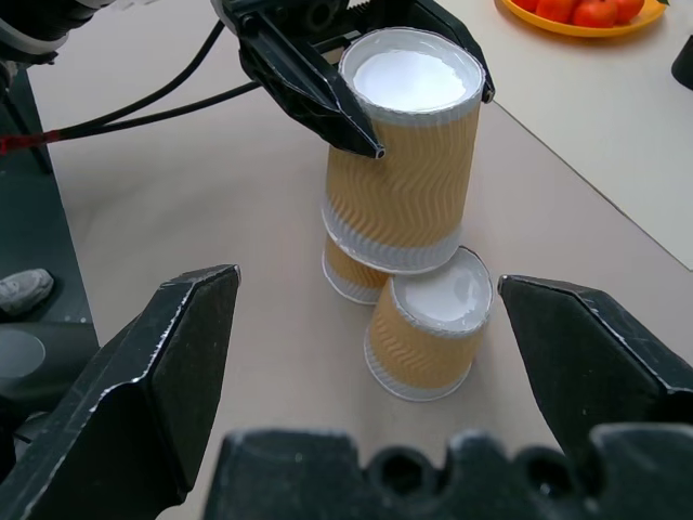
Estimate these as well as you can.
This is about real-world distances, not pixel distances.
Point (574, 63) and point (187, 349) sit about 52.2 cm from each other.
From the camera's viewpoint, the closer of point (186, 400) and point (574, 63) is point (186, 400).
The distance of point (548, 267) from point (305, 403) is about 19.7 cm.
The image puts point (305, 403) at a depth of 25.3 cm.
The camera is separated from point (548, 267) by 30.9 cm.
